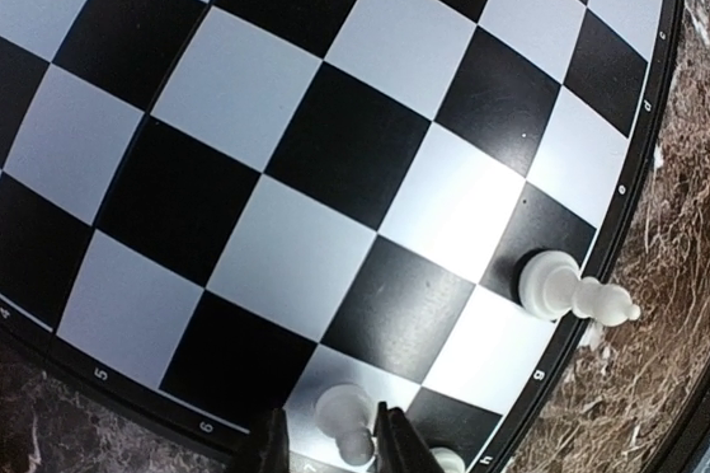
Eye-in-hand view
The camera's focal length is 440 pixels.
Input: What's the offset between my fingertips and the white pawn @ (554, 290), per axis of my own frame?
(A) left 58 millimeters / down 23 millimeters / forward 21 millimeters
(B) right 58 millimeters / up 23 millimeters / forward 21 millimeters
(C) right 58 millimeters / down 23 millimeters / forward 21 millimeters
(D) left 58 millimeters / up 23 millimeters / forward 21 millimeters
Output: B
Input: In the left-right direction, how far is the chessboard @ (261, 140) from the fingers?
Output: left 17 millimeters
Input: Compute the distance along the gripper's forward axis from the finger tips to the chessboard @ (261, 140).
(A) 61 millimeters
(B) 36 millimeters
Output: B
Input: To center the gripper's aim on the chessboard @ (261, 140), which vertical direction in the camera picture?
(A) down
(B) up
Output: B
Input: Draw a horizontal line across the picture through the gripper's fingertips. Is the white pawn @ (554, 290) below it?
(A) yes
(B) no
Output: B
